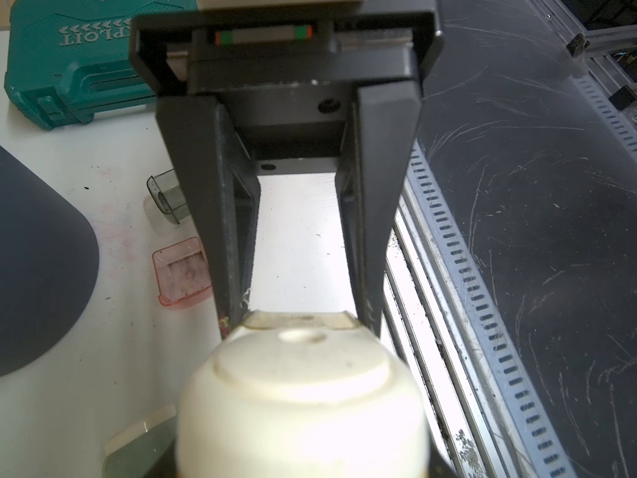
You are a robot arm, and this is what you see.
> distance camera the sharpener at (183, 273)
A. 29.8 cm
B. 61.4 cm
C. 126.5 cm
A. 29.8 cm
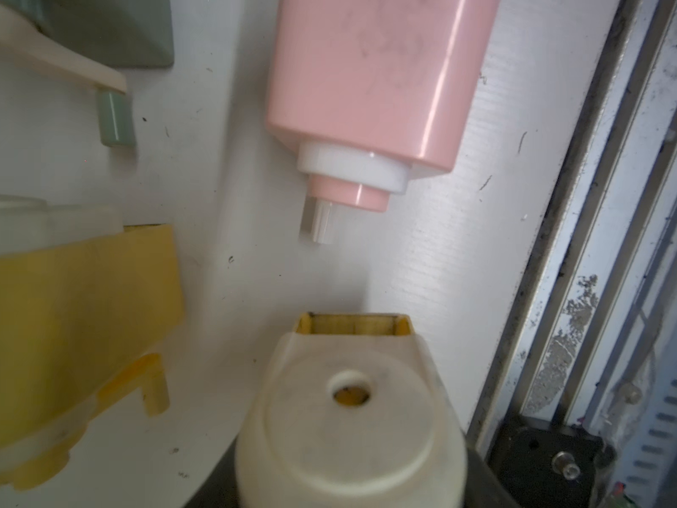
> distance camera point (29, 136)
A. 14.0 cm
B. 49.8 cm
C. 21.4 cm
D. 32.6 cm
A. 14.0 cm
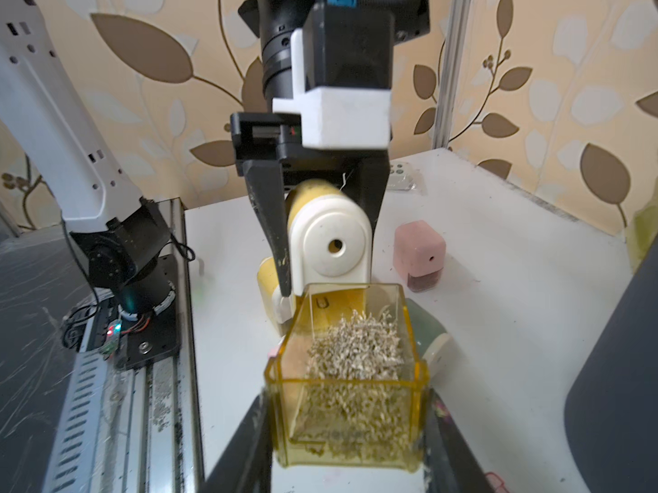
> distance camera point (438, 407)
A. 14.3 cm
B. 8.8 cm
B. 8.8 cm
